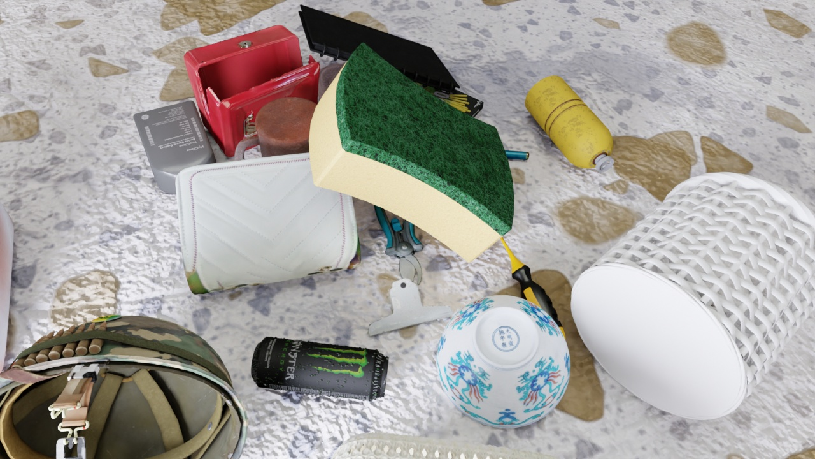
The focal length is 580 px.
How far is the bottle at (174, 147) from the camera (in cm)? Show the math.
Edges: (144, 111), (173, 194)
True size across the line of sight: about 11.7 cm
Size in pixels = sqrt((173 - 144)^2 + (194 - 111)^2) = 88 px
Distance from the camera = focal length * true size / size in pixels = 580 * 11.7 / 88 = 77.1 cm
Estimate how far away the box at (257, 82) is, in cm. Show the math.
Edges: (207, 129), (315, 59)
True size across the line of sight: about 18.0 cm
Size in pixels = sqrt((315 - 207)^2 + (129 - 59)^2) = 129 px
Distance from the camera = focal length * true size / size in pixels = 580 * 18.0 / 129 = 80.9 cm
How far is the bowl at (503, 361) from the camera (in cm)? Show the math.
Edges: (435, 361), (570, 361)
True size across the line of sight: about 14.0 cm
Size in pixels = 570 - 435 = 135 px
Distance from the camera = focal length * true size / size in pixels = 580 * 14.0 / 135 = 60.1 cm
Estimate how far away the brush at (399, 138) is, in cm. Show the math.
Edges: (318, 102), (511, 228)
True size across the line of sight: about 28.0 cm
Size in pixels = sqrt((511 - 318)^2 + (228 - 102)^2) = 230 px
Distance from the camera = focal length * true size / size in pixels = 580 * 28.0 / 230 = 70.6 cm
